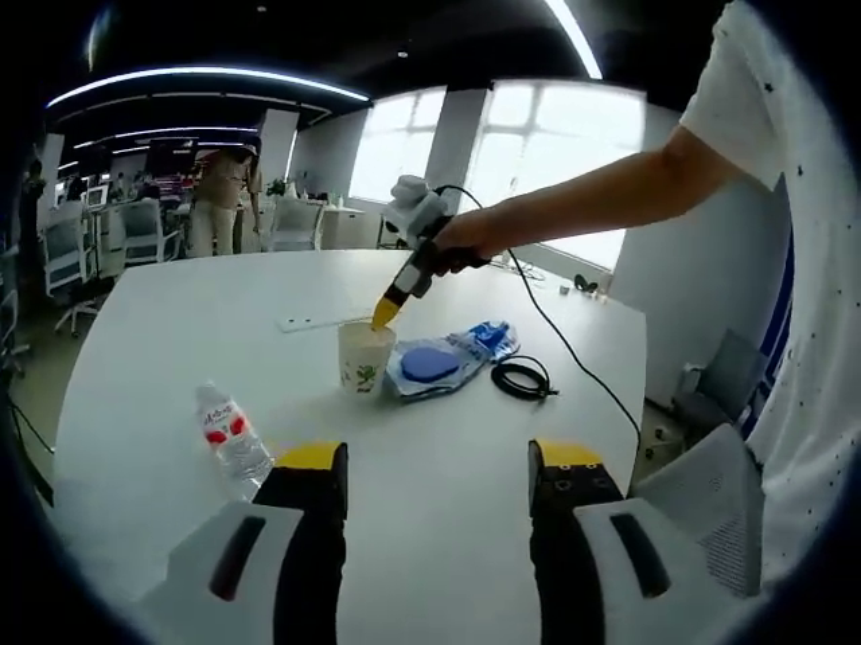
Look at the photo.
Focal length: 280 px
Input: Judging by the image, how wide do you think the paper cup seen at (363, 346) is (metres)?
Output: around 0.055 m
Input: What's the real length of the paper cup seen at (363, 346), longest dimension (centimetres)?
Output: around 8.6 cm
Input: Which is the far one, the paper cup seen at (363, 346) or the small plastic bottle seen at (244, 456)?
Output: the paper cup
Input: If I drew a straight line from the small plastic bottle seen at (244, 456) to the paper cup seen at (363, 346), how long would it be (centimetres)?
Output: around 17.5 cm
